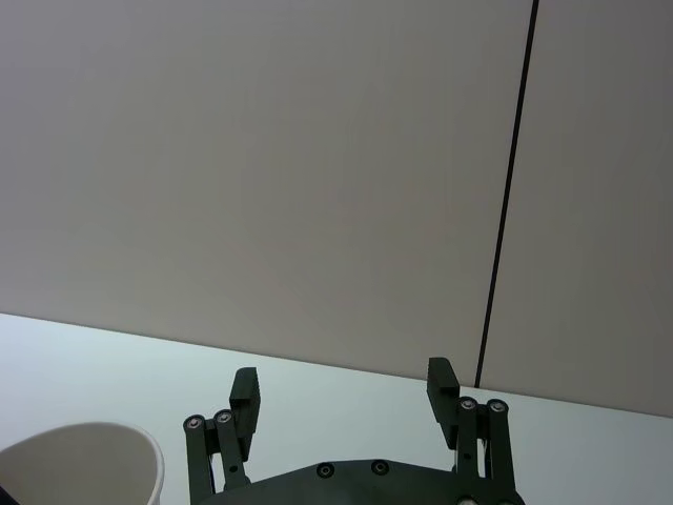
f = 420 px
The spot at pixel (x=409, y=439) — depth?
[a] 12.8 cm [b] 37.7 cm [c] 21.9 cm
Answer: b
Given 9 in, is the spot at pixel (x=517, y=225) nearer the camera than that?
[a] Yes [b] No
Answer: b
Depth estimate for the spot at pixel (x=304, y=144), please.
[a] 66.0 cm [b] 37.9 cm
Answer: b
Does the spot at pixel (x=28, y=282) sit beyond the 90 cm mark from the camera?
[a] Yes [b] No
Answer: b
